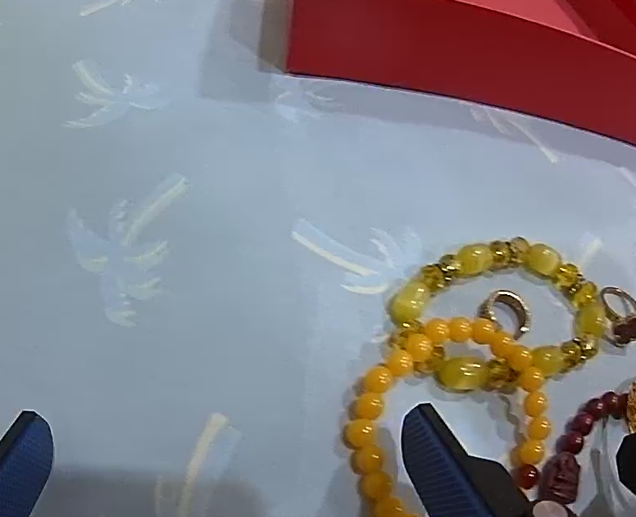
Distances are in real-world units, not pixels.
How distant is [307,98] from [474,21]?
0.077m

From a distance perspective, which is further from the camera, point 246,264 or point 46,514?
point 246,264

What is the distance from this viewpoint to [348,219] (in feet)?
0.550

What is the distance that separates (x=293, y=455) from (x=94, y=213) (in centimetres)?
9.7

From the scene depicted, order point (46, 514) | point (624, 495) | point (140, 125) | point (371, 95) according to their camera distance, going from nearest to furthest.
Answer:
point (46, 514), point (624, 495), point (140, 125), point (371, 95)

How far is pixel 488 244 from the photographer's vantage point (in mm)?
168

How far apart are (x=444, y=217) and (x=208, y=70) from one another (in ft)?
0.374

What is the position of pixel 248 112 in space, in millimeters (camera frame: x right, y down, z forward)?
(-26, -57, 189)

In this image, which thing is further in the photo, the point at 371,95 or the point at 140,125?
the point at 371,95

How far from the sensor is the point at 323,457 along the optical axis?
0.123m

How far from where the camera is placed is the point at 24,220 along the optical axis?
0.143m

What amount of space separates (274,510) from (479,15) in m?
0.187

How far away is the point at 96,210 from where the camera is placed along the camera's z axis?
15.1 centimetres

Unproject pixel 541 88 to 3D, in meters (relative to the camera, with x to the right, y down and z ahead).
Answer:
(0.106, -0.077, 0.208)

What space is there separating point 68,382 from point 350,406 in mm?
76

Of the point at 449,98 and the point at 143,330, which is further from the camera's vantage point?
the point at 449,98

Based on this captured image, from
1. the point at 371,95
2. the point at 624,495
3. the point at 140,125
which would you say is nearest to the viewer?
the point at 624,495

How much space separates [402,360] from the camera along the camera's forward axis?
0.437 feet

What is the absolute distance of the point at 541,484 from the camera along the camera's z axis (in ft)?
0.418

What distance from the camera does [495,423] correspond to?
0.138 meters

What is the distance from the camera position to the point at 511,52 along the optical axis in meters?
0.193

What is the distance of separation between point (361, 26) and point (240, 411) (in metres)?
0.150

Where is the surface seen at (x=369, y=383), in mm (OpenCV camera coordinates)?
(14, 33, 131)
